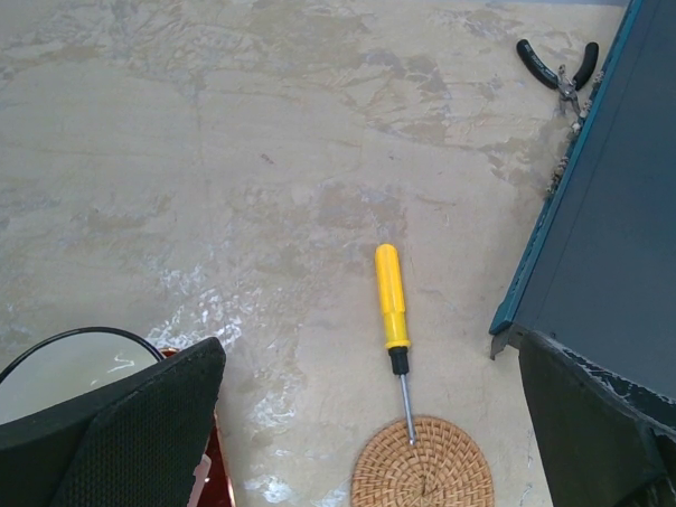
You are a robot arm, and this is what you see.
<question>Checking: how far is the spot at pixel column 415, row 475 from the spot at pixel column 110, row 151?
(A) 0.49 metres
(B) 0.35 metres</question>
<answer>B</answer>
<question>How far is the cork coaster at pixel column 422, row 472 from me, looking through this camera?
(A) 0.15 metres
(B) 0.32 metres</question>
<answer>B</answer>
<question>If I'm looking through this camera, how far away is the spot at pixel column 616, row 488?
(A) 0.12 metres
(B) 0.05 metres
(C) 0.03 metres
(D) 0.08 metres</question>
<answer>D</answer>
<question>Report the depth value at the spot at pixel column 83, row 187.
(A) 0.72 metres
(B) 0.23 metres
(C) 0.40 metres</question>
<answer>C</answer>
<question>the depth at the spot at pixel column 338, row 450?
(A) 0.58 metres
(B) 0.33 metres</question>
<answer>B</answer>
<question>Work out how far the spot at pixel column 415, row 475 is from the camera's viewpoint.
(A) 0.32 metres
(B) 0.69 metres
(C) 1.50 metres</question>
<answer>A</answer>
